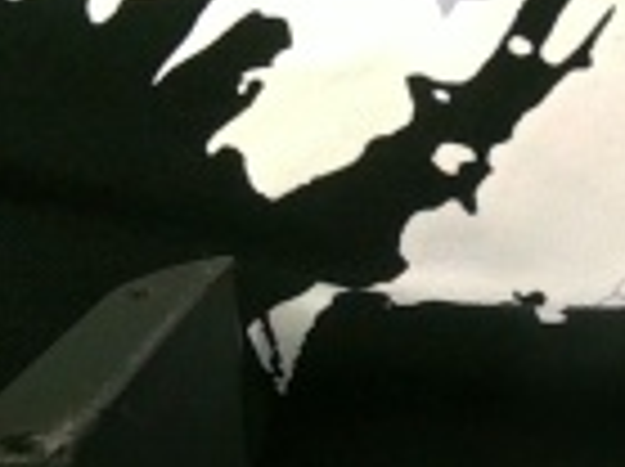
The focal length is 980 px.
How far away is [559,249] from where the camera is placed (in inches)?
4.50

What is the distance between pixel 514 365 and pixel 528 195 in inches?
1.28

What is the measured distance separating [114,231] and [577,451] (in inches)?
2.08

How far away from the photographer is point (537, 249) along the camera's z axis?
115 millimetres

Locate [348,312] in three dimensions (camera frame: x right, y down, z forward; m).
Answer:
(0.004, 0.008, 0.098)

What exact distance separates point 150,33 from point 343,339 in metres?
0.062

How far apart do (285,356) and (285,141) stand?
1.53 inches

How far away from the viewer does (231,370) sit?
0.094m

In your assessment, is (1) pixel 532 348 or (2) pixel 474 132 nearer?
(1) pixel 532 348

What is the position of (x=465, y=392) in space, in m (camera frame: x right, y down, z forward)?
(0.015, 0.015, 0.092)

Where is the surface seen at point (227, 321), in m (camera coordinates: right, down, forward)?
(-0.007, 0.008, 0.094)

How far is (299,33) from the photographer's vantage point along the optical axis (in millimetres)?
135

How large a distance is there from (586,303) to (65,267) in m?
0.053

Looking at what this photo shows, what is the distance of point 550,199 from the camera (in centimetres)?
11.7

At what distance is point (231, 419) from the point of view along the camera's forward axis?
3.69 inches

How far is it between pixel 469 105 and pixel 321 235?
0.085 feet

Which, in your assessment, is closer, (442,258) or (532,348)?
(532,348)

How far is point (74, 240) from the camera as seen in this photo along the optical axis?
0.108 meters

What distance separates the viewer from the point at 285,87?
0.432 feet

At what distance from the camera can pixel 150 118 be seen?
0.439ft
